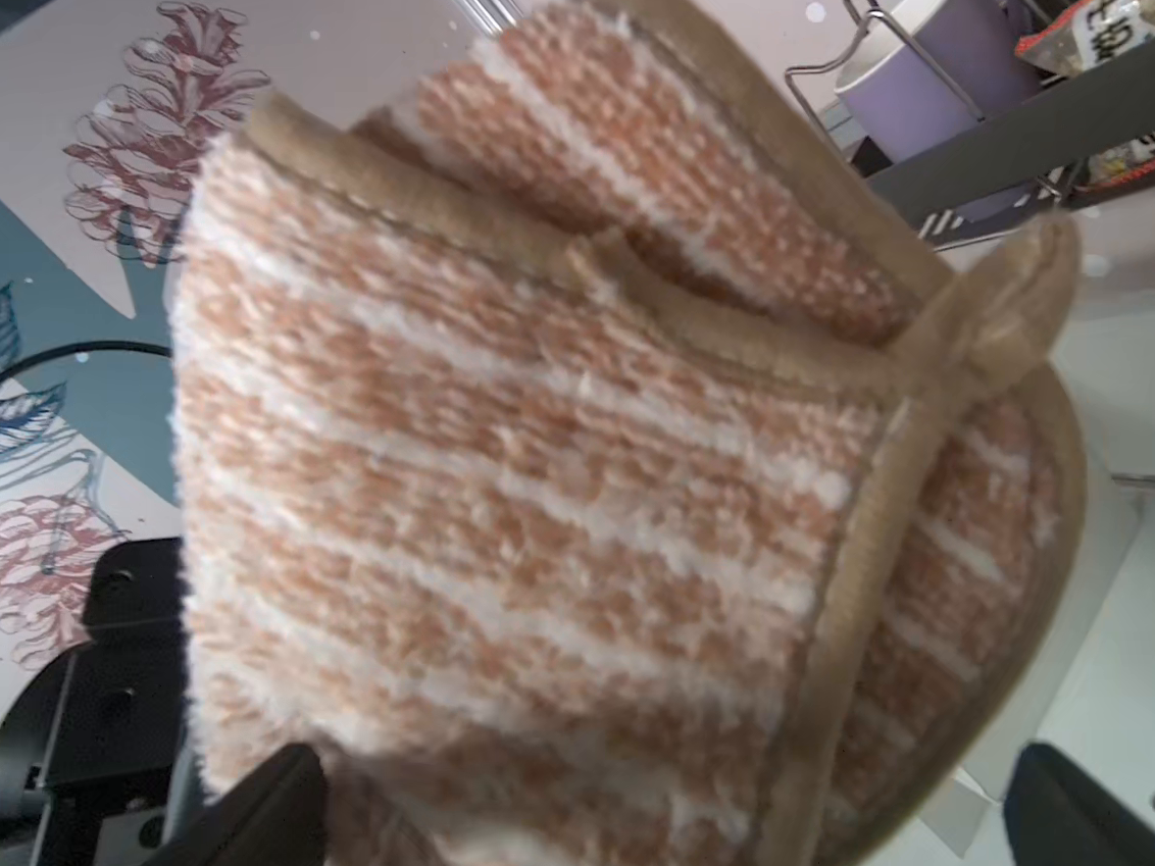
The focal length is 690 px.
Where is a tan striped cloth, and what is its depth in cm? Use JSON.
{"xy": [632, 473], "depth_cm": 8.2}
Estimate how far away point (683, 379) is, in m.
0.081
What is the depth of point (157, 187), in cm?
61.6
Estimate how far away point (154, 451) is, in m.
0.613
